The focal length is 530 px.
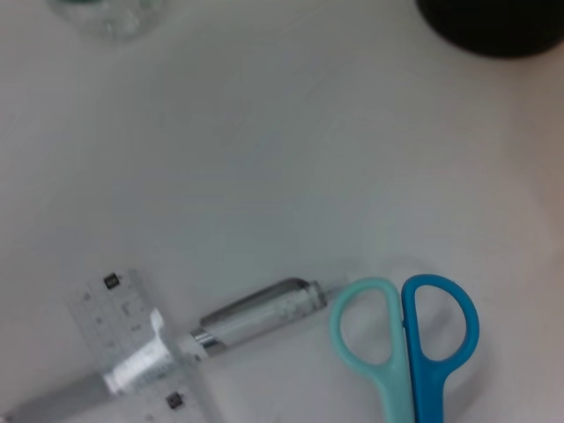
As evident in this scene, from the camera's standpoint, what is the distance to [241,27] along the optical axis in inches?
9.93

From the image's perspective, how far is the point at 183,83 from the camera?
0.24 metres

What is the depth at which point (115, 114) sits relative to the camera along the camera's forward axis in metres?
0.24

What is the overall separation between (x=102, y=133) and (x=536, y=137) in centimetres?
18.8

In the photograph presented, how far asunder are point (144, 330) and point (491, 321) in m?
0.14

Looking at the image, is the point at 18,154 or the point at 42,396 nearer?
the point at 42,396

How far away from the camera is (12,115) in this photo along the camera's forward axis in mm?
243

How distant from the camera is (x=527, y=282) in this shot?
0.696 ft

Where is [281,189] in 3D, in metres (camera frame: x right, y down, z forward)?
(-0.003, -0.010, 0.227)

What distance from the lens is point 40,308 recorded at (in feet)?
0.71

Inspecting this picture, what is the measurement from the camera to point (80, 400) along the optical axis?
204 mm

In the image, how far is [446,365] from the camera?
188 millimetres

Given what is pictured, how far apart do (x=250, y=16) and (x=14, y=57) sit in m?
0.11

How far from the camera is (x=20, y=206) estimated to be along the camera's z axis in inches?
9.03

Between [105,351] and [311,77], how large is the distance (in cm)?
14.5

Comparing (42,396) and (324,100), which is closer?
(42,396)

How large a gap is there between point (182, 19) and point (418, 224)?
145mm

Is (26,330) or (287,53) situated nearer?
(26,330)

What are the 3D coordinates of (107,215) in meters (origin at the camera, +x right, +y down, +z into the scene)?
(-0.077, 0.001, 0.227)

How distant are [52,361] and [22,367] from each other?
1.2 centimetres

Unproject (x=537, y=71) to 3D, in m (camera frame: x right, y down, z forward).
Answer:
(0.110, -0.063, 0.239)
